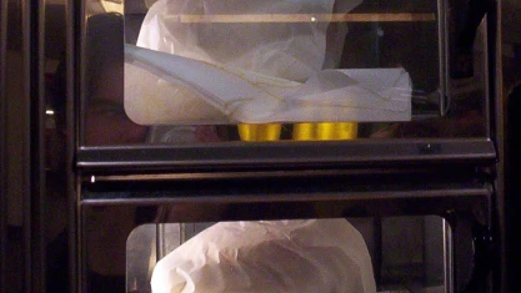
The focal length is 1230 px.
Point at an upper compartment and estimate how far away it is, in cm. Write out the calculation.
Location: (286, 34)
Edge pixels: (76, 26), (492, 38)
Size in pixels = √((492 − 76)² + (38 − 26)²) = 416 px
Actual size ≈ 20.1 cm
Depth = focal length × actual size ÷ size in pixels = 1230 × 20.1 ÷ 416 = 59.4 cm
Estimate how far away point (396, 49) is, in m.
0.61
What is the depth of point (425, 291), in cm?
61.3
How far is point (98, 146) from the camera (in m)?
0.57
